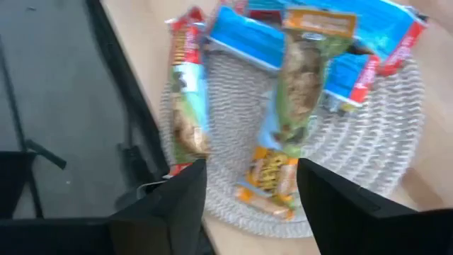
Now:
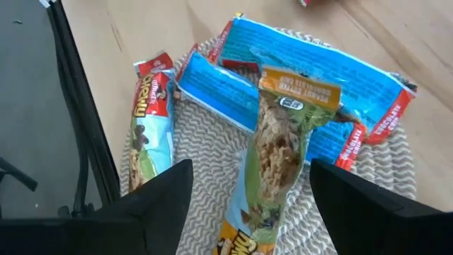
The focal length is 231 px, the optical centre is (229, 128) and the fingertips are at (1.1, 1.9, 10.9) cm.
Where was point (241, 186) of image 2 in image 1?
[270, 113]
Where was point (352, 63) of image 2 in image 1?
out of view
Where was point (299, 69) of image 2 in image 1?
[319, 6]
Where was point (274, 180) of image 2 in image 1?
[299, 101]
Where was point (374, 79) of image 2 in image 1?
[387, 13]
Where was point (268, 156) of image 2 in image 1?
[294, 81]
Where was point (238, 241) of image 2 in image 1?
[268, 159]
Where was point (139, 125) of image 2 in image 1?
[177, 72]
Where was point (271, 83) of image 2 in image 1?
[294, 22]
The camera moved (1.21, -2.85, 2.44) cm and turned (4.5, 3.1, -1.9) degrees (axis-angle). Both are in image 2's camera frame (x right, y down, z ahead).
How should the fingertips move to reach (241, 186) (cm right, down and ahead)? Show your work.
Match in image 1: (270, 113)
Lens distortion: small
Without the rotation = (270, 113) rotated by (-4.5, -3.1, 1.9) degrees = (257, 132)
Parallax in y = 132 − 186 = -54 px
Pixels from centre = 132 − 128 = 4 px
Depth = (focal length × move down − pixels from centre × move ahead) ÷ parallax = (231 × (-2.85) − 4 × 2.44) ÷ (-54) = (-658.35 − 9.76) ÷ (-54) = -668.11 ÷ (-54) = 12.4 cm
Right of the camera = (x − centre x) × depth ÷ focal length = (241 − 229) × 12.4 ÷ 231 = 0.6 cm
Down from the camera = (y − centre y) × depth ÷ focal length = (186 − 128) × 12.4 ÷ 231 = 3.1 cm
Offset = (right, down, depth) − fingertips = (0.6, 3.1, 12.4) − (1.1, 1.9, 10.9) = (-0.5, 1.2, 1.5) cm
Between the fingers? maybe
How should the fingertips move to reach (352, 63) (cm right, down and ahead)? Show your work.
Match in image 1: out of view, so can't triangulate
Depth ≈ 12.1 cm
Right of the camera = (x − centre x) × depth ÷ focal length = (352 − 229) × 12.1 ÷ 231 = 6.4 cm
Down from the camera = (y − centre y) × depth ÷ focal length = (63 − 128) × 12.1 ÷ 231 = -3.4 cm
Offset = (right, down, depth) − fingertips = (6.4, -3.4, 12.1) − (1.1, 1.9, 10.9) = (5.3, -5.3, 1.2) cm
Between the fingers? no
